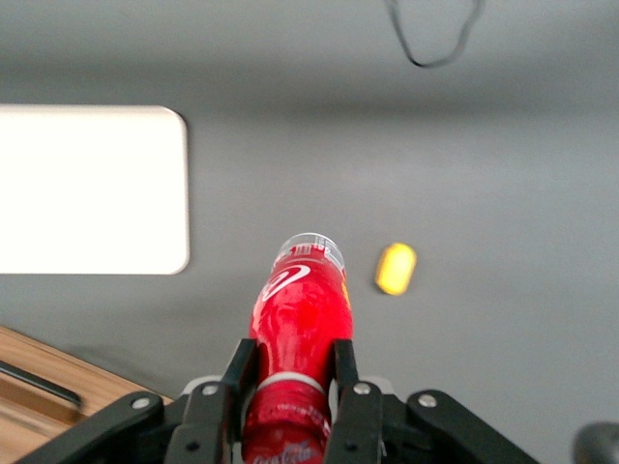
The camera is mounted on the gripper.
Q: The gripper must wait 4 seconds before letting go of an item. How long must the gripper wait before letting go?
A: 4 seconds
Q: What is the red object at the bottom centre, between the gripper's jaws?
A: A Coke bottle
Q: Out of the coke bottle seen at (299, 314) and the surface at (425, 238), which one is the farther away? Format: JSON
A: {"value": "surface at (425, 238)"}
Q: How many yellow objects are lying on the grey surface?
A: Just one
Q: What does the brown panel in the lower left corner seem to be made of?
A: Wood
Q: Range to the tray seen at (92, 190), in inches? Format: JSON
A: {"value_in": 23.6}
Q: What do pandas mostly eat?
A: Pandas mostly eat bamboo.
